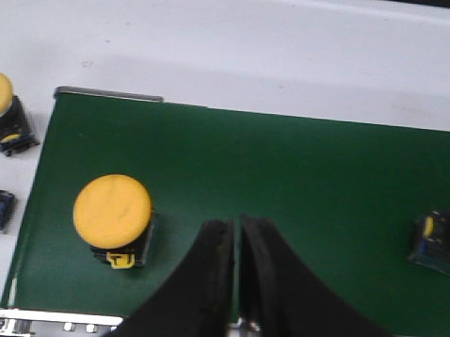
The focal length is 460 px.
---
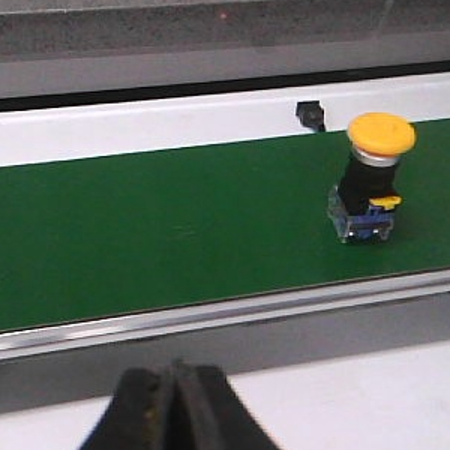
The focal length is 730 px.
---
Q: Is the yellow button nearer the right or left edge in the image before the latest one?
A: Left.
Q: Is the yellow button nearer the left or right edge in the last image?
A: Right.
